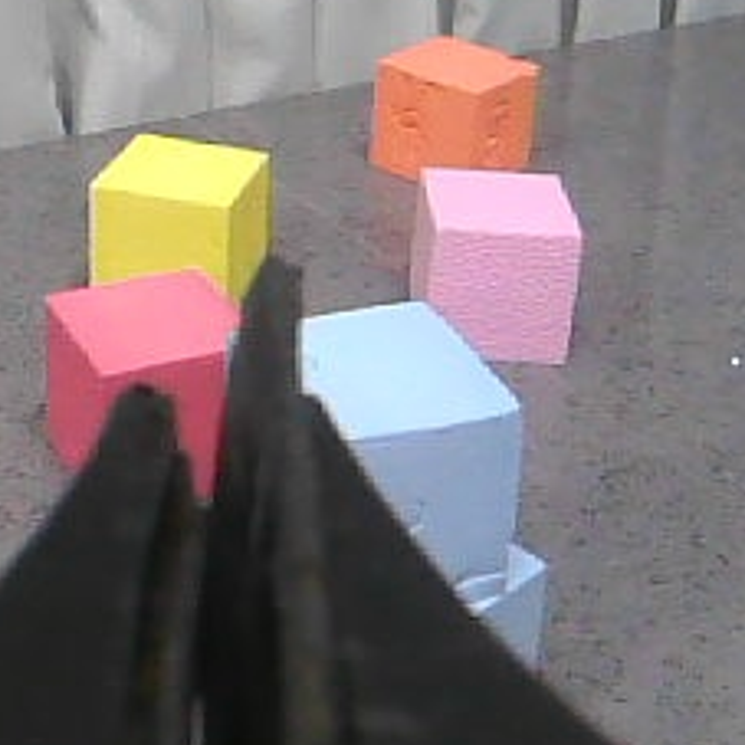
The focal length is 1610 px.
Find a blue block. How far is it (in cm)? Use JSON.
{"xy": [434, 425], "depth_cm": 40.5}
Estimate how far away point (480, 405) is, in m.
0.413
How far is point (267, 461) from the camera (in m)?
0.106
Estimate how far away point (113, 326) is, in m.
0.564
